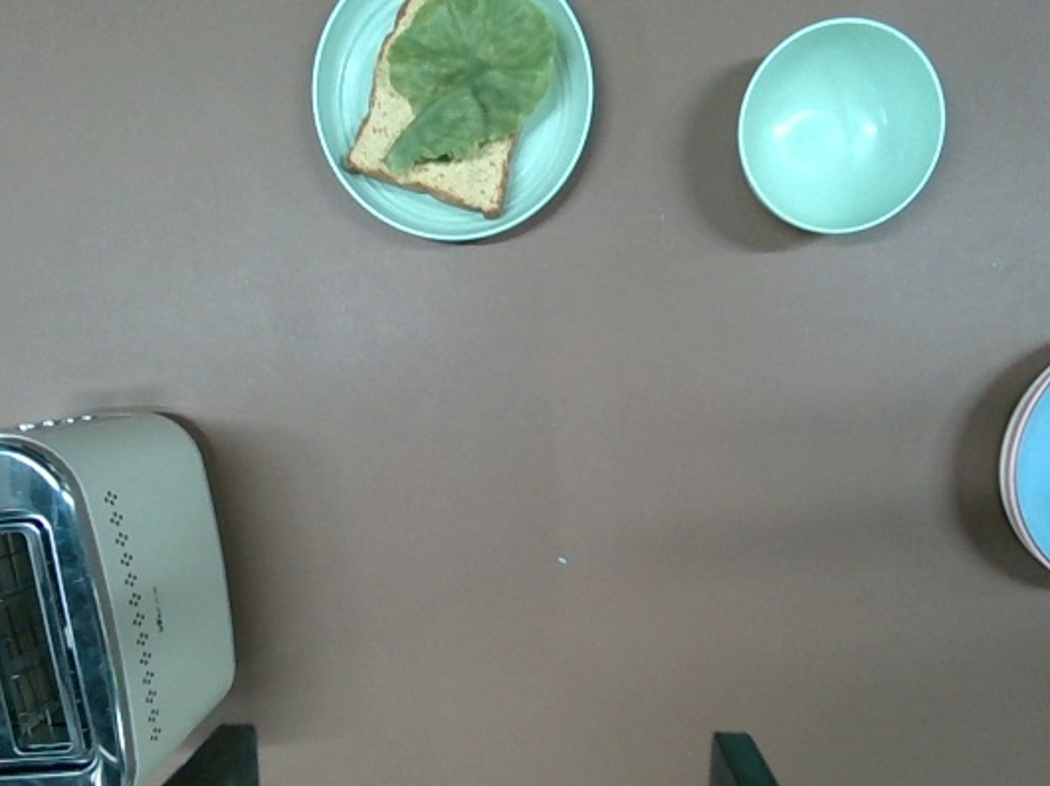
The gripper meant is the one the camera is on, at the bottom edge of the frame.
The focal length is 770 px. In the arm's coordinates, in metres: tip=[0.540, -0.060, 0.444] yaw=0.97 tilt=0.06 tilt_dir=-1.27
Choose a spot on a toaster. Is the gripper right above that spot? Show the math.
Toaster: at (72, 529)
Spot straight below the gripper: (542, 485)
Gap right in the image ≈ -0.266 m
Gap up in the image ≈ 0.003 m
Image right, in the arm's axes = (cos(yaw), sin(yaw)) = (cos(0.97), sin(0.97)) = (0.565, 0.825)
Image up, in the arm's axes = (-sin(yaw), cos(yaw)) = (-0.825, 0.565)
Move = gap right * image right + gap up * image up = -0.266 * (0.565, 0.825) + 0.003 * (-0.825, 0.565) = (-0.153, -0.218) m
New position = tip + move = (0.540, -0.060) + (-0.153, -0.218) = (0.387, -0.278) m
Length of the move = sqrt((-0.153)^2 + (-0.218)^2) = 0.266 m
Lined up (within 0.02 m)? 0.266 >= 0.02, so no
